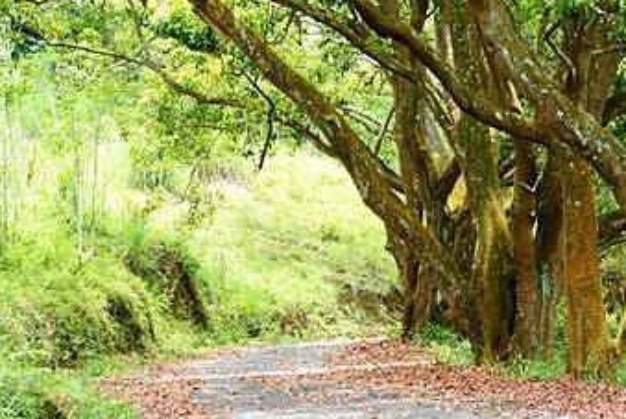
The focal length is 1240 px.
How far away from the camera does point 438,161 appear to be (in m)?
22.3

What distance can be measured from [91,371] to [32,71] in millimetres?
4345

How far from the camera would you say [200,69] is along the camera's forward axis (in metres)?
22.8

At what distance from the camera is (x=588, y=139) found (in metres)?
13.0

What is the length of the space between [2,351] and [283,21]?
42.7ft

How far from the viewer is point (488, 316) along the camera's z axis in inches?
658

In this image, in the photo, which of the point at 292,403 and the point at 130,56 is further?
the point at 130,56

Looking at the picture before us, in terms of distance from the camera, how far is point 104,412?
11535 millimetres

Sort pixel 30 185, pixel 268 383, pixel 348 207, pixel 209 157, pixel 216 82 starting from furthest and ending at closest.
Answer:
pixel 348 207
pixel 209 157
pixel 216 82
pixel 30 185
pixel 268 383

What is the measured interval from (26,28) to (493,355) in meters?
9.00

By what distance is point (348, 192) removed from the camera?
43.5 m

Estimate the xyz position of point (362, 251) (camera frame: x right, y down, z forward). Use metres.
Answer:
(1.59, 1.35, 39.36)

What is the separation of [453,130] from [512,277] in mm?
2531

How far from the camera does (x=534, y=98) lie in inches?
518

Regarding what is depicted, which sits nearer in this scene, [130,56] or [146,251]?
[130,56]

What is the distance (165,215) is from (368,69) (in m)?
6.85

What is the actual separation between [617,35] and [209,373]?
24.6 feet

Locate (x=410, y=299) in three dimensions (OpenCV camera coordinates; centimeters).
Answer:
(195, 180, 2459)

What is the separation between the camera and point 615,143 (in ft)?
43.3

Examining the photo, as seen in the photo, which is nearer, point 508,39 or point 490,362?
point 508,39

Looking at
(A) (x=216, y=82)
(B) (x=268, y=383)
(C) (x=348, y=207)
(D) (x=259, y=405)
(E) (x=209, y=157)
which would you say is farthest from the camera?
(C) (x=348, y=207)

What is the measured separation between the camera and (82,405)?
12058mm

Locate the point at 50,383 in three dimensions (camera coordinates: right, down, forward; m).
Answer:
(-2.67, 1.77, 12.66)
